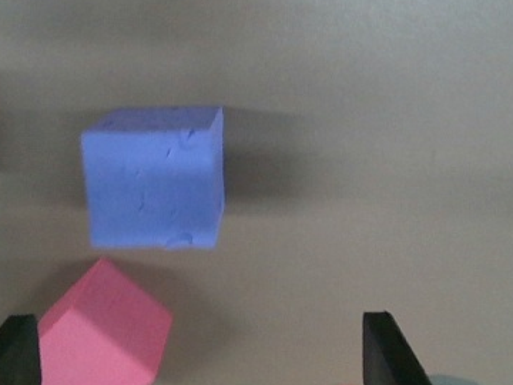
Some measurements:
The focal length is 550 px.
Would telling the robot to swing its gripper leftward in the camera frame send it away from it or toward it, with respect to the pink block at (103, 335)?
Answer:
toward it
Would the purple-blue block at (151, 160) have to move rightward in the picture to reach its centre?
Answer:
yes
